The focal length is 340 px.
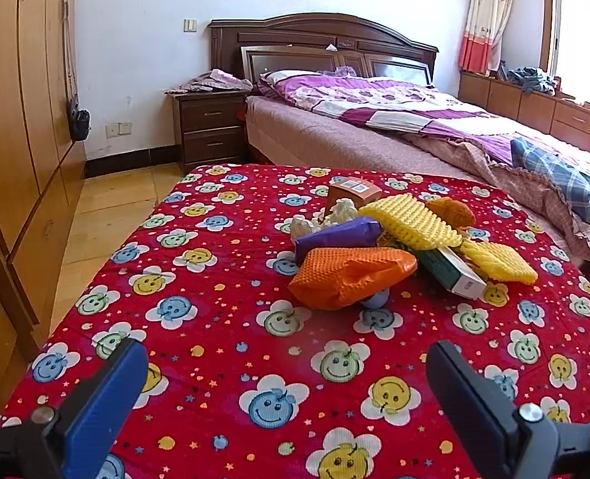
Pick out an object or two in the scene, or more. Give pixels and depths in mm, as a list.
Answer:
- orange foam sleeve (349,275): 237 mm
- purple wrapper (338,237): 276 mm
- brown box (352,192): 343 mm
- worktop (293,406): 187 mm

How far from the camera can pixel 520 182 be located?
72.3 centimetres

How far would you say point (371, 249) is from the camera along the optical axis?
10.43 inches

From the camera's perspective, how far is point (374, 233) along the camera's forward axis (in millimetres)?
282

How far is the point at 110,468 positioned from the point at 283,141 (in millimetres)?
1573

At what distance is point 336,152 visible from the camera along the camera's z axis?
1.217m

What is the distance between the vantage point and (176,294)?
27.1cm

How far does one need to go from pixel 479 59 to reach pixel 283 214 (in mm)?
3579

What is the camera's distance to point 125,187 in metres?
1.862

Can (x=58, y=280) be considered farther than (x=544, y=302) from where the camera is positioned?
Yes

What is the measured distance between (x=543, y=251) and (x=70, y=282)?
4.578 ft

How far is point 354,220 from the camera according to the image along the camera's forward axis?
28.6cm

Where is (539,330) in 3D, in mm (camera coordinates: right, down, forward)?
(222, 81, 243)

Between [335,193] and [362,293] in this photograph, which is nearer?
[362,293]

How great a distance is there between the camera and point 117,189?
184.0cm

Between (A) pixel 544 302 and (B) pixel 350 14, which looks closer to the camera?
(A) pixel 544 302

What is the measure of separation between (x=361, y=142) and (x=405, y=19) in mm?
2205

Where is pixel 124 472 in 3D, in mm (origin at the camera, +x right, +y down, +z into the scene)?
(-92, 126, 135)
